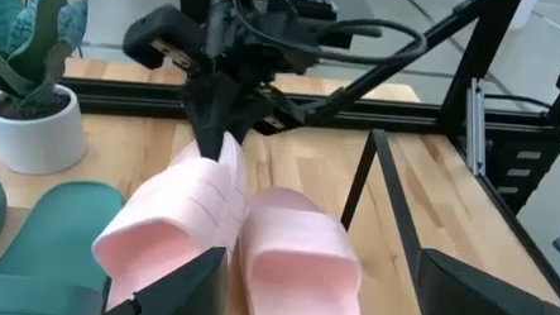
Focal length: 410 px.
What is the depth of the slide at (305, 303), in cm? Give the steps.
Real span ~ 8.8 cm
Edges: (249, 309), (357, 299)
Span in pixels = sqrt((357 - 249)**2 + (309 - 299)**2) = 108 px
Depth = focal length * real span / span in pixels = 410 * 8.8 / 108 = 33.4 cm
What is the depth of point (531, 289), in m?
0.499
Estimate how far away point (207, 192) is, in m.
0.308
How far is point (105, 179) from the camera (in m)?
0.531
